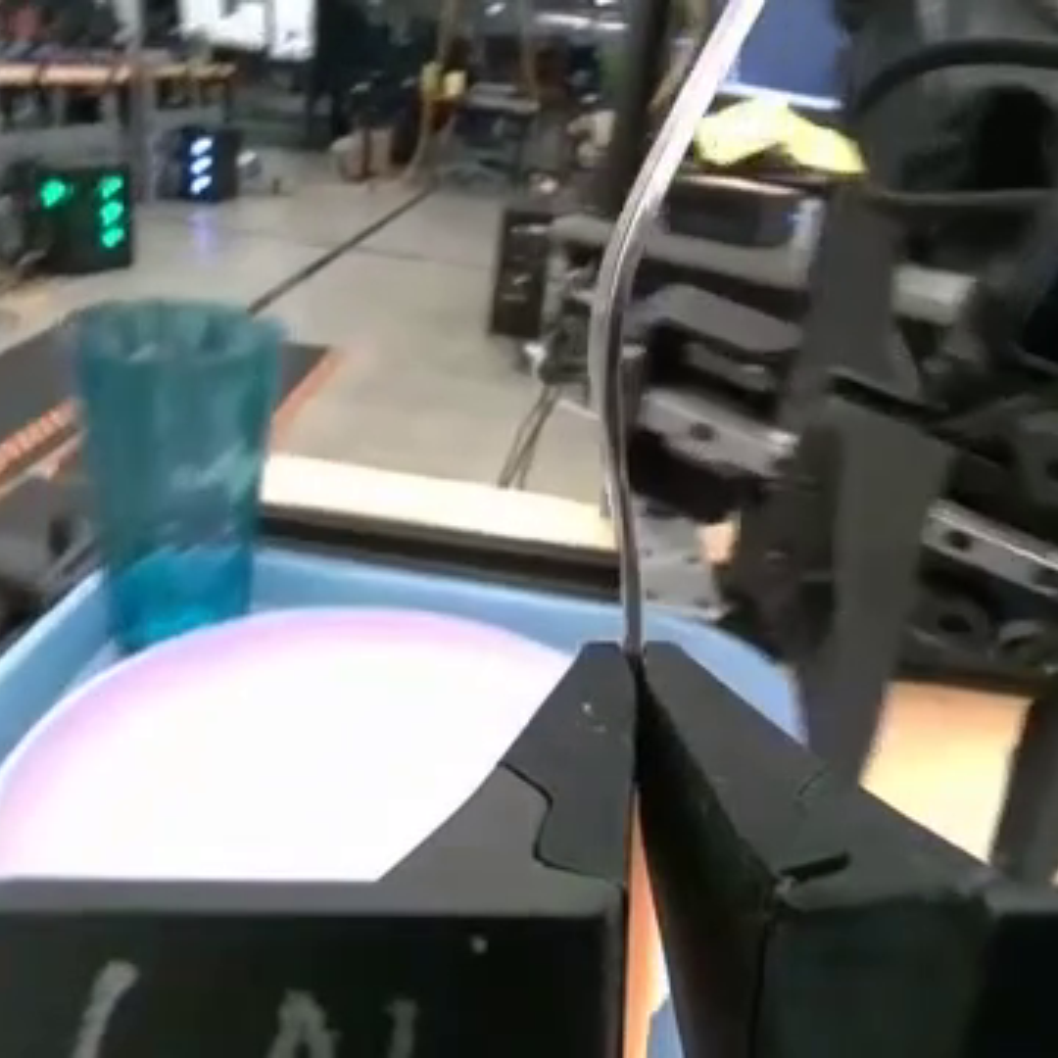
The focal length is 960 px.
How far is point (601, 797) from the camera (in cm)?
7.0
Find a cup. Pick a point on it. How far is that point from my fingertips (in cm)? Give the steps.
Where the fingertips would meet: at (625, 705), depth ≈ 11.0 cm
Cup: at (171, 357), depth ≈ 37.5 cm
Forward = object depth - fingertip depth = 37.5 - 11.0 = 26.5 cm
Right of the fingertips ≈ -15.4 cm
Down from the fingertips ≈ -9.1 cm
Total distance = √(forward² + right² + down²) = √(26.5² + (-15.4)² + (-9.1)²) = 32.0 cm
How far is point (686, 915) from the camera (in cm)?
7.7
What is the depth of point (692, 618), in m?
0.512
